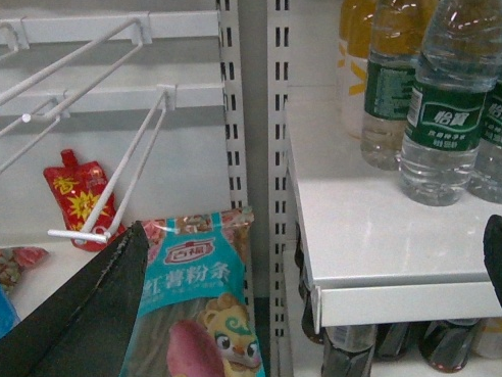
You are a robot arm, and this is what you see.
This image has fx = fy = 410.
[request] Tell me whether the jaws would still fall short of the neighbour bottle at (463,46) once pushed 0.4 metres along their axis. Yes or no?
[reply] no
[request] What's the lateral misalignment of the neighbour bottle at (463,46) relative to the jaws? Answer in meters.
[reply] 0.137 right
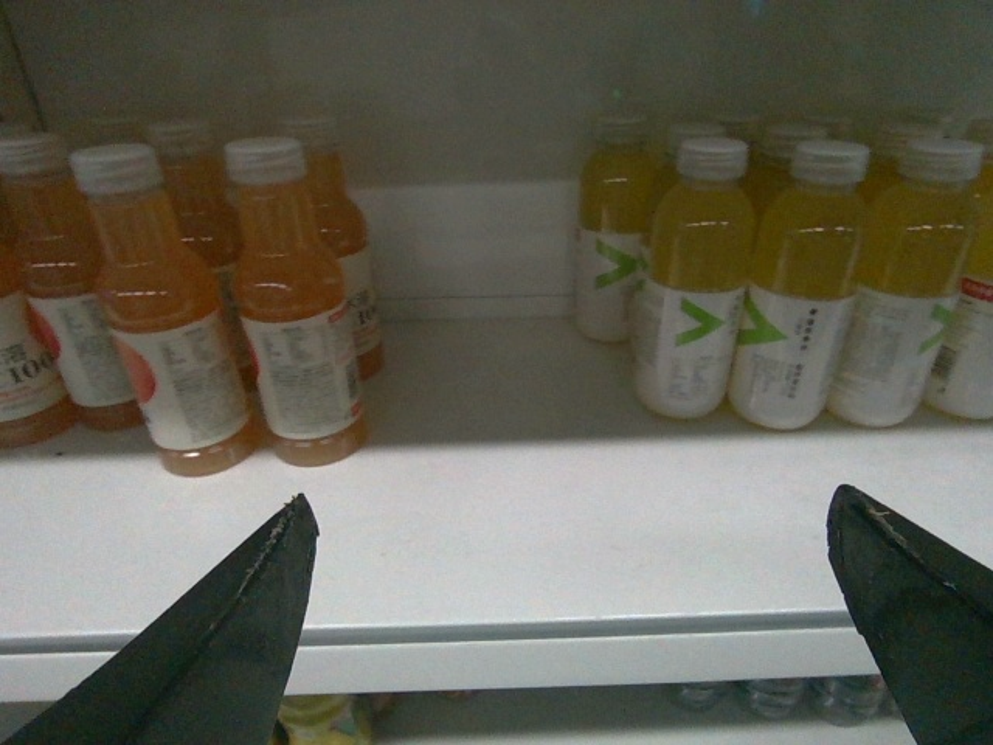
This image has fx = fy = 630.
[request] Tell me whether the jaws would still fall short of the neighbour bottle at (157,287) once pushed 0.61 metres along their axis. Yes or no?
[reply] no
[request] What's the lateral misalignment of the neighbour bottle at (157,287) relative to the jaws? Answer in meters.
[reply] 0.201 left
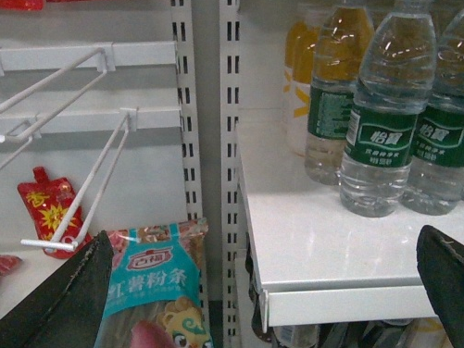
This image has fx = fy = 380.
[request] Tell me whether the jaws would still fall short of the neighbour bottle at (396,77) once pushed 0.1 metres along their axis. Yes or no?
[reply] yes
[request] What's the lateral misalignment of the neighbour bottle at (396,77) relative to the jaws? Answer in meters.
[reply] 0.136 right
